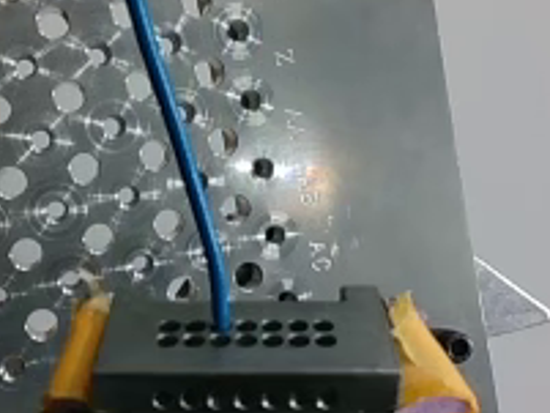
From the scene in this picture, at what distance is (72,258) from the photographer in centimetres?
22.6

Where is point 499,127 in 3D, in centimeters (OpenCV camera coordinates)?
(7.7, -2.7, 29.0)

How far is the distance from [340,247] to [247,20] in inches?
2.85

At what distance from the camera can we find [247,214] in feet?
0.788

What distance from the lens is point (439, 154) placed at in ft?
0.840

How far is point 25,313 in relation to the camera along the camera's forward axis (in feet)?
0.733

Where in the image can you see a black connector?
(239,354)

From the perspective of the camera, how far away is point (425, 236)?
256mm

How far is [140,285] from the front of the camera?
0.232 m

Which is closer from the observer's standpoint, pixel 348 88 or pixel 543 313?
pixel 348 88

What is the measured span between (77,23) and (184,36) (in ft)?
0.097

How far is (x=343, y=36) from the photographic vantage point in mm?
245

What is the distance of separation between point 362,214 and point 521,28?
0.095m

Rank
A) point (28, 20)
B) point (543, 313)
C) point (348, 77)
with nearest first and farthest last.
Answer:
point (28, 20), point (348, 77), point (543, 313)

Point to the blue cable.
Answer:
[171,118]

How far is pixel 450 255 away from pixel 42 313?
0.124 m

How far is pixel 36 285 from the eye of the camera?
22.4 centimetres

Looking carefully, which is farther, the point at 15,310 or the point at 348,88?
the point at 348,88

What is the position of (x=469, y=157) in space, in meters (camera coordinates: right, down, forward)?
(0.066, -0.017, 0.286)
